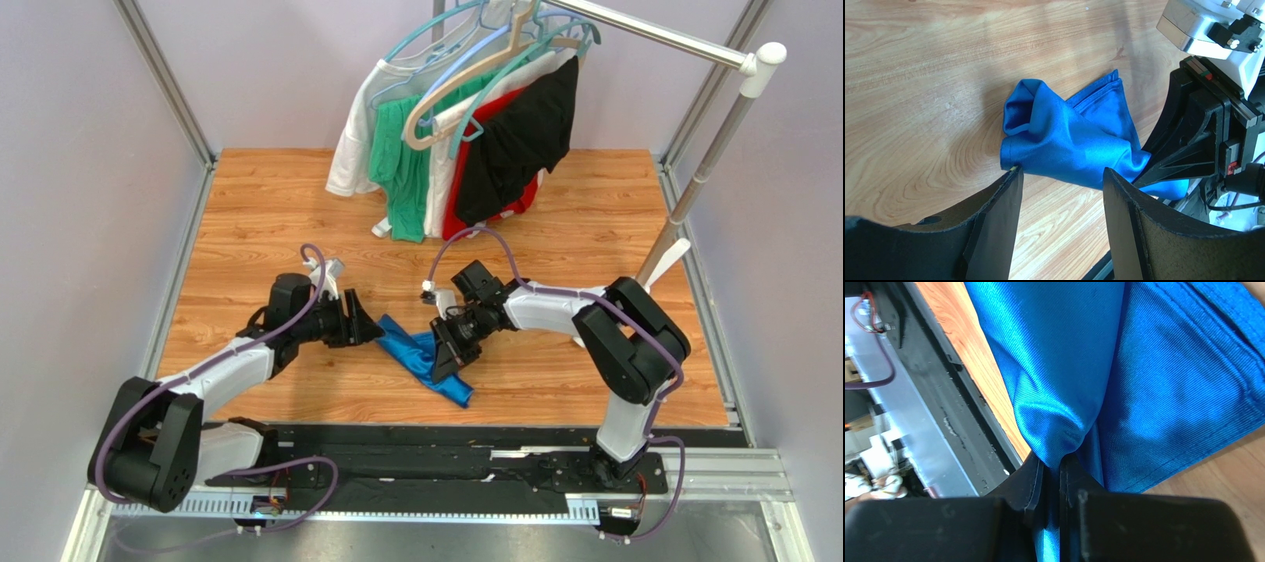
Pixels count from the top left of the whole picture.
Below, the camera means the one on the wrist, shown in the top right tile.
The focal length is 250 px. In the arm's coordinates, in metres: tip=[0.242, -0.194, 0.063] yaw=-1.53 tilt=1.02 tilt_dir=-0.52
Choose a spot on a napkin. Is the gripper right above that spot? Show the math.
Napkin: at (1074, 137)
Going straight down, the gripper lands at: (1037, 168)
Offset right in the image ≈ 0.029 m
Offset up in the image ≈ 0.020 m
Image right, in the arm's axes = (cos(yaw), sin(yaw)) = (cos(-1.53), sin(-1.53)) = (0.041, -0.999)
Image up, in the arm's axes = (-sin(yaw), cos(yaw)) = (0.999, 0.041)
Move = offset right × image right + offset up × image up = 0.029 × (0.041, -0.999) + 0.020 × (0.999, 0.041) = (0.021, -0.028) m
Target = tip + move = (0.242, -0.194) + (0.021, -0.028) = (0.263, -0.222) m
Distance to move = √(0.021² + (-0.028)²) = 0.035 m
Lined up (within 0.02 m)? 0.035 ≥ 0.02, so no
